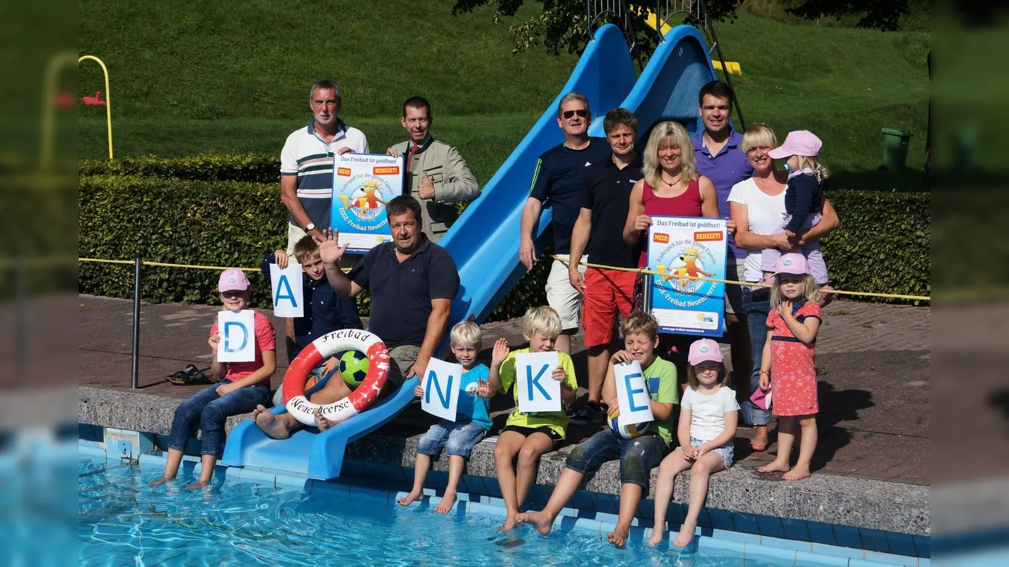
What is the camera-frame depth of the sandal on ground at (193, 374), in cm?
788.3
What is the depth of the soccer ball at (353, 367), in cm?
666.4
